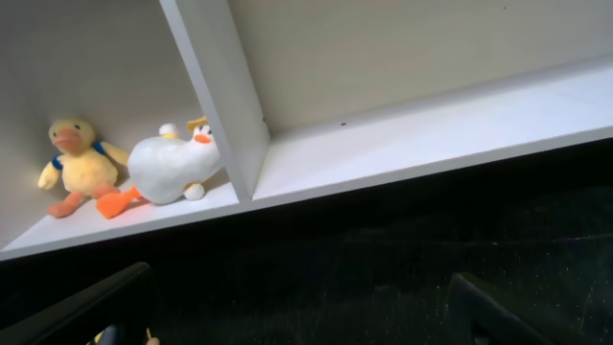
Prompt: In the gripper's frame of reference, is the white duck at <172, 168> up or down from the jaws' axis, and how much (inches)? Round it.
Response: The TCP, moving up or down in the tool frame to center on the white duck at <172, 168>, needs to go 3 in down.

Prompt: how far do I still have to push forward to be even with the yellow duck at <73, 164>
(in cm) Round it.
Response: The yellow duck at <73, 164> is 29 cm ahead.

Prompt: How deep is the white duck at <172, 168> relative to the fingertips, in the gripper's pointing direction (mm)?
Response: Approx. 223 mm.

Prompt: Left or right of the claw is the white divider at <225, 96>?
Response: Confirmed: left.

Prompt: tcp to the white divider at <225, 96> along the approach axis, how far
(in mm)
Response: I'd say 241 mm.

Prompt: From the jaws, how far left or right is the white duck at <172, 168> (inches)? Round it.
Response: My estimate is 6 in to the left.

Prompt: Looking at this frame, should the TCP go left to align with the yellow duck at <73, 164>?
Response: yes

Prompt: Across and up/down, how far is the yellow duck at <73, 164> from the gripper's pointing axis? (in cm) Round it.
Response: You'd move 31 cm to the left and 11 cm down.

